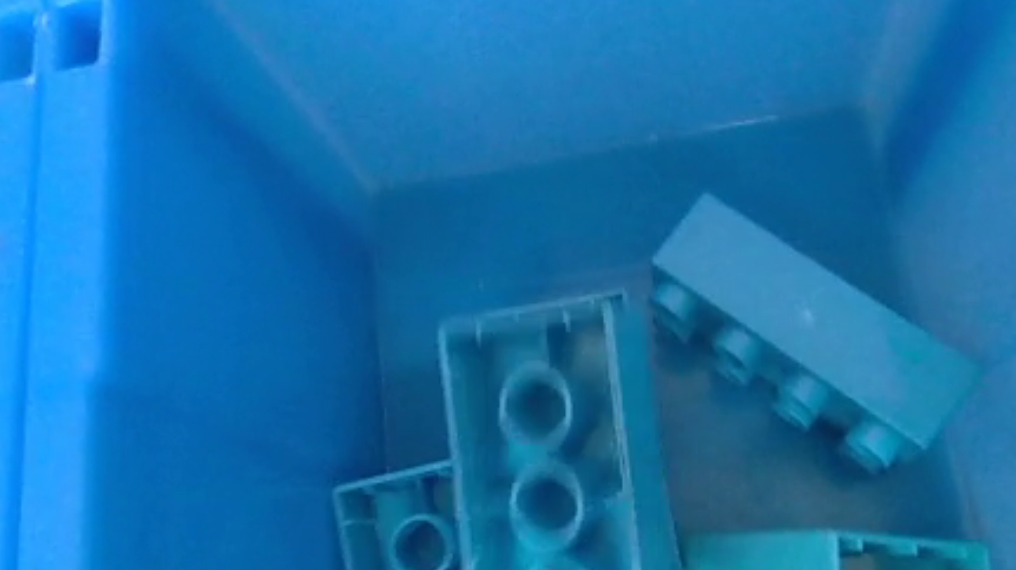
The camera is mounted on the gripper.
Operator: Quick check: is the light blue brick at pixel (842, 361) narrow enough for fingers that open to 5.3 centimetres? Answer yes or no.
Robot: Yes
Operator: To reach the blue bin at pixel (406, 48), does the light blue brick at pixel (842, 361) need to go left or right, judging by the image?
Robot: Left
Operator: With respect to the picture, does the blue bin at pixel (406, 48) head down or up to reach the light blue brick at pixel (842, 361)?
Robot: Down
